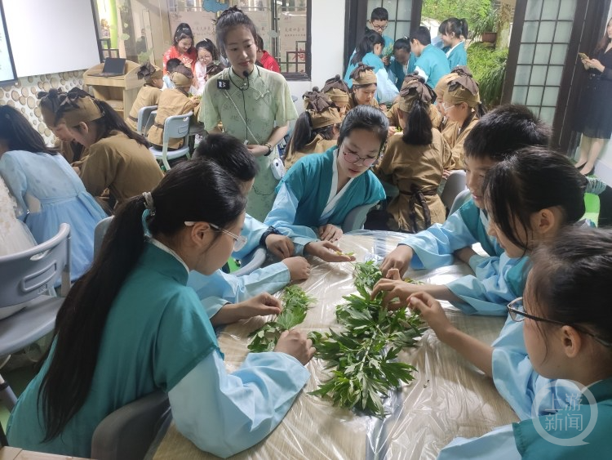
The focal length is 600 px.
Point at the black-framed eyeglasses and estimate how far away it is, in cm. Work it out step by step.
Location: (235, 237)
Edges: (186, 221), (246, 243)
Span in pixels = sqrt((246 - 186)^2 + (243 - 221)^2) = 64 px
Physical span: about 14.3 cm
Distance = focal length * physical span / span in pixels = 600 * 14.3 / 64 = 134.1 cm
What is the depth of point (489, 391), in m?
1.176
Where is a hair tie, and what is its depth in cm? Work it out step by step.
Location: (147, 213)
Edges: (146, 237), (148, 192)
Span in pixels = sqrt((148 - 146)^2 + (237 - 192)^2) = 45 px
Physical span: about 8.5 cm
Distance = focal length * physical span / span in pixels = 600 * 8.5 / 45 = 113.3 cm
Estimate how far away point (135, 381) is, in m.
1.097
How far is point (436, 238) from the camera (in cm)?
173.8
